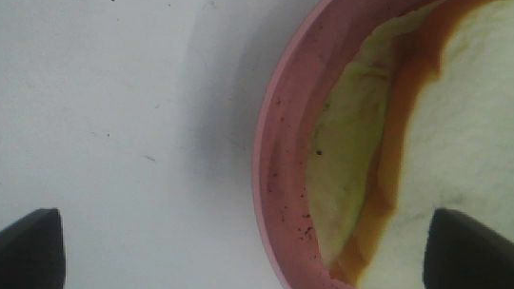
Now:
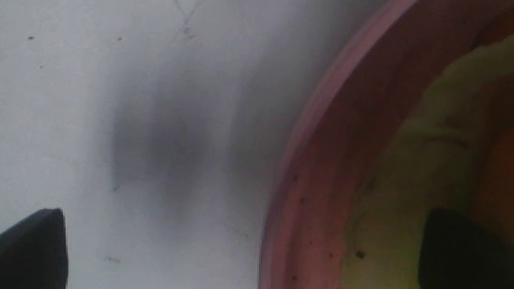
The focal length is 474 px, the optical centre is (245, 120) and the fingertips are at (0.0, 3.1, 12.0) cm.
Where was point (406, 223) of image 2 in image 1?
[349, 130]
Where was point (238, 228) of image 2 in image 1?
[239, 142]
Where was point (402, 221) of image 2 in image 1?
[346, 129]
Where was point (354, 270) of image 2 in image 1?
[315, 163]
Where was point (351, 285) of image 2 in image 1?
[313, 173]
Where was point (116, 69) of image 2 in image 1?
[165, 25]
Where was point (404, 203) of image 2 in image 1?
[346, 117]
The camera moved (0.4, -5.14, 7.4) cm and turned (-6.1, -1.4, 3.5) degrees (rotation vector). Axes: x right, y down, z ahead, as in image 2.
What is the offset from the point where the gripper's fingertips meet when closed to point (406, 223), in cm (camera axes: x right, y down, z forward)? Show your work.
Match in image 1: (349, 130)
Lens distortion: small
Without the rotation = (349, 130) rotated by (6.1, 1.4, -3.5) degrees = (361, 73)
Parallax in y = 73 - 223 = -150 px
Pixels from centre = 73 - 120 = -47 px
Depth = (focal length * move down - pixels from centre * move ahead) / parallax = (474 * (-5.14) - (-47) * 7.4) / (-150) = (-2436.36 - (-347.8)) / (-150) = -2088.56 / (-150) = 13.9 cm
Right of the camera = (x - centre x) * depth / focal length = (406 - 245) * 13.9 / 474 = 4.7 cm
Down from the camera = (y - centre y) * depth / focal length = (223 - 120) * 13.9 / 474 = 3.0 cm
Offset = (right, down, depth) - fingertips = (4.7, 3.0, 13.9) - (0.0, 3.1, 12.0) = (4.7, -0.1, 1.9) cm
Between the fingers? no
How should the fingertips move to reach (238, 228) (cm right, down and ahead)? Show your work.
Match in image 1: (239, 142)
Lens distortion: small
Without the rotation = (239, 142) rotated by (6.1, 1.4, -3.5) degrees = (250, 91)
Parallax in y = 91 - 228 = -137 px
Pixels from centre = 91 - 120 = -29 px
Depth = (focal length * move down - pixels from centre * move ahead) / parallax = (474 * (-5.14) - (-29) * 7.4) / (-137) = (-2436.36 - (-214.6)) / (-137) = -2221.76 / (-137) = 16.2 cm
Right of the camera = (x - centre x) * depth / focal length = (238 - 245) * 16.2 / 474 = -0.2 cm
Down from the camera = (y - centre y) * depth / focal length = (228 - 120) * 16.2 / 474 = 3.7 cm
Offset = (right, down, depth) - fingertips = (-0.2, 3.7, 16.2) - (0.0, 3.1, 12.0) = (-0.2, 0.6, 4.2) cm
Between the fingers? no
